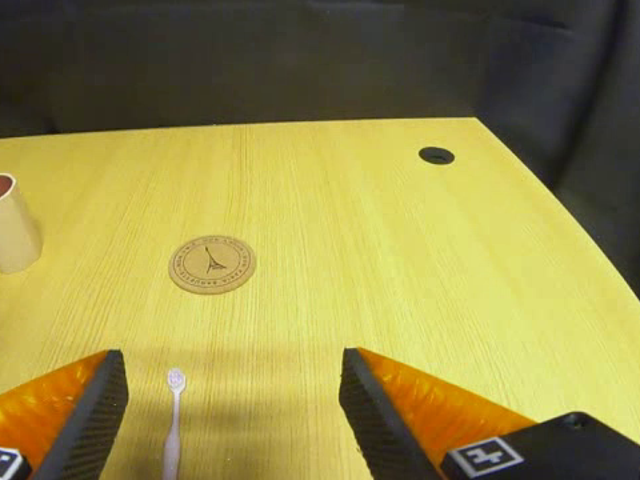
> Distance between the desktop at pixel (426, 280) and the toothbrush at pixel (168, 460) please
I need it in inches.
11.9in
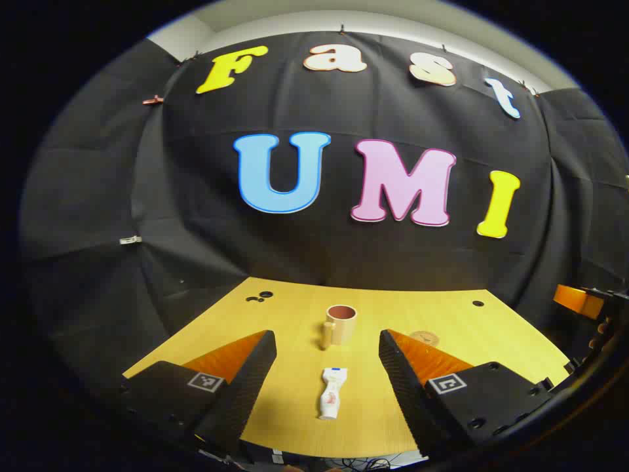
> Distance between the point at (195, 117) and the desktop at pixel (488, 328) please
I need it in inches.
54.4in
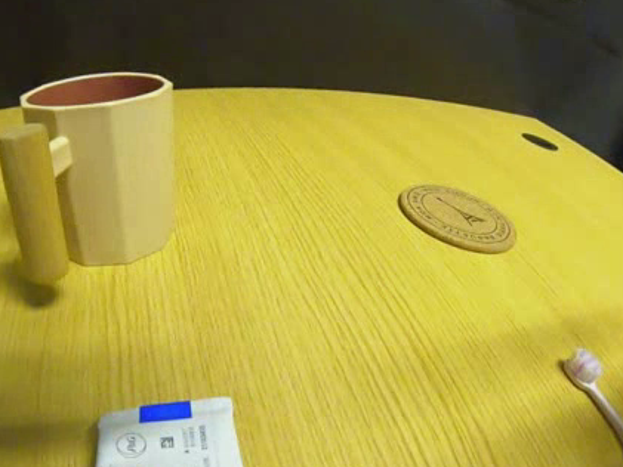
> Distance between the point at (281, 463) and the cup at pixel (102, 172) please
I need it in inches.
6.6in
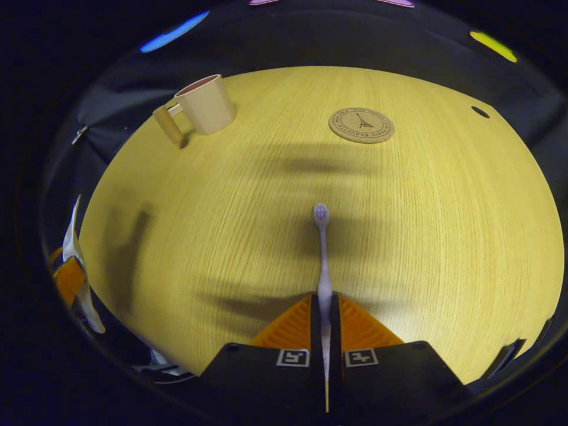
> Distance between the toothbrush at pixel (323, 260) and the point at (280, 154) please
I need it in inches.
6.1in
